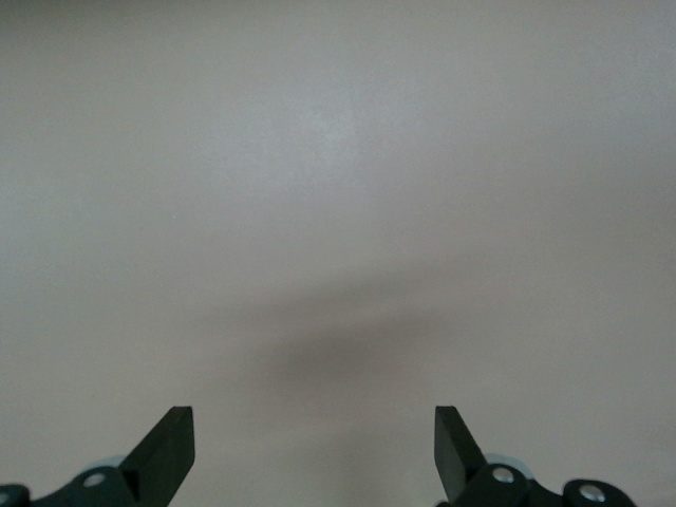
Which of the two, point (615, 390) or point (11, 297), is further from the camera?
point (615, 390)

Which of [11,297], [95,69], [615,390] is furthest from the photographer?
[615,390]

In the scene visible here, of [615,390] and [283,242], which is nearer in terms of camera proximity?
[283,242]

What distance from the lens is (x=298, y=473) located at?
624mm

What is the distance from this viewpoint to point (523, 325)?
594mm

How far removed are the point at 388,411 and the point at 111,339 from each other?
41.7 cm

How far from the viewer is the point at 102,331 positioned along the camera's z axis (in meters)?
0.582

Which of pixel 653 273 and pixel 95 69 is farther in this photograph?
pixel 653 273

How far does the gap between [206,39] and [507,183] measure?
1.449 ft

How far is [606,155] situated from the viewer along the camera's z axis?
55.7cm

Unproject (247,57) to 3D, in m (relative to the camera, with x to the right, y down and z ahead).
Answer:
(-0.121, -0.260, 0.528)

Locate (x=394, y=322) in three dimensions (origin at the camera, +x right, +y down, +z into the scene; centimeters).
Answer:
(7.6, 9.3, 58.9)

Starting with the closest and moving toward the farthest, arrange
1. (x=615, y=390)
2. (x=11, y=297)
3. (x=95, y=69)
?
(x=95, y=69) → (x=11, y=297) → (x=615, y=390)

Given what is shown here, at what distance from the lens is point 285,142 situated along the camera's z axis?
21.49 inches

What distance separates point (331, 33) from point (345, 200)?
215 millimetres

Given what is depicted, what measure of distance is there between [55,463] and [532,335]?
29.06 inches

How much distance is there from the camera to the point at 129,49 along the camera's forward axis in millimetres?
523

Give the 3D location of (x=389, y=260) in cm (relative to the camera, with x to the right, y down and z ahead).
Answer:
(6.7, 0.3, 57.4)

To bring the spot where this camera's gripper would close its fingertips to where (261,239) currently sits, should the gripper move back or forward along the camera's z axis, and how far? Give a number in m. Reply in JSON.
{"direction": "forward", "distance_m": 0.402}

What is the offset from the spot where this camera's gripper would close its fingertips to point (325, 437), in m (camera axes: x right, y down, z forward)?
(-0.013, 0.209, 0.451)

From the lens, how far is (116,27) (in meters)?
0.518

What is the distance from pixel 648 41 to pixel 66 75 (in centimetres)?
76.2

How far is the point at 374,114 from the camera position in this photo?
54.3 centimetres

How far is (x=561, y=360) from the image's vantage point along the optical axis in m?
0.604

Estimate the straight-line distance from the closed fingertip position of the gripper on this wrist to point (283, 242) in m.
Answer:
0.418

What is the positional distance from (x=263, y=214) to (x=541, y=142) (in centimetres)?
39.1

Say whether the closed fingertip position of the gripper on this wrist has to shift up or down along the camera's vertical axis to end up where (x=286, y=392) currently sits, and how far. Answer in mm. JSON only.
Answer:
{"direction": "down", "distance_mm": 136}
